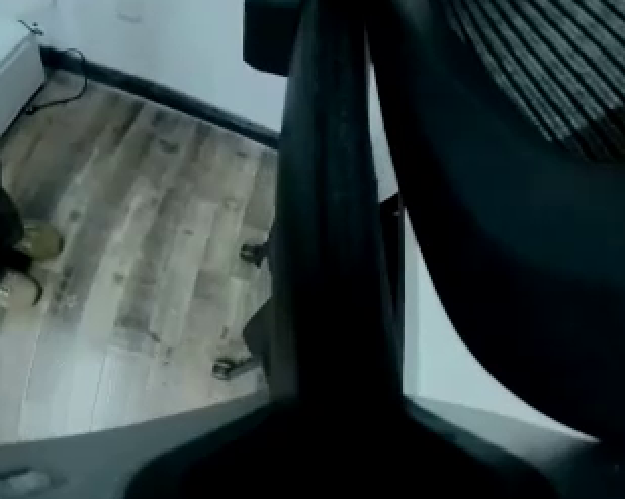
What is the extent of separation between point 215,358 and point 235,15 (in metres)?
1.12

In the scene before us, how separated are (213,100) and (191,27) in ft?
1.05

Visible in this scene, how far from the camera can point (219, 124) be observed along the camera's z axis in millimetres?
1238

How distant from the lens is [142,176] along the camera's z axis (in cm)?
105.3

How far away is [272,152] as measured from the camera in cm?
133.5

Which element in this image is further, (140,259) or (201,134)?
(201,134)

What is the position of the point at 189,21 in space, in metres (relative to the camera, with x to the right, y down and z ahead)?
(-0.427, -0.746, 0.842)

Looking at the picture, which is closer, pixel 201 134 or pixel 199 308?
pixel 199 308

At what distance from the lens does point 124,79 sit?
105.2 cm

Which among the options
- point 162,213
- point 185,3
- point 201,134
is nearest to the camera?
point 185,3

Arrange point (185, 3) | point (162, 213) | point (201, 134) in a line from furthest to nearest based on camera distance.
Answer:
1. point (201, 134)
2. point (162, 213)
3. point (185, 3)

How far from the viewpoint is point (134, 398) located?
0.83 m

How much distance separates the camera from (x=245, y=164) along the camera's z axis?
126.0cm

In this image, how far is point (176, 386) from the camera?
2.956 ft

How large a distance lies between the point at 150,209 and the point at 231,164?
37.3cm

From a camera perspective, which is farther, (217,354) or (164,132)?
(164,132)

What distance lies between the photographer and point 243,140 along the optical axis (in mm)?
1289

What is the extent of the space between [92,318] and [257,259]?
1.953 feet

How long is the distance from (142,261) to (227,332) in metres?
0.37

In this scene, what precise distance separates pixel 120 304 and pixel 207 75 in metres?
0.87

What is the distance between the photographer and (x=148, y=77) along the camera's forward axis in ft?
3.46

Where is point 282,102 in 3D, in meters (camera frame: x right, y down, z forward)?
(-0.130, -0.588, 1.149)

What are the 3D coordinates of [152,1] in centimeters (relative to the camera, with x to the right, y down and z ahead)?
(-53.7, -78.6, 76.8)
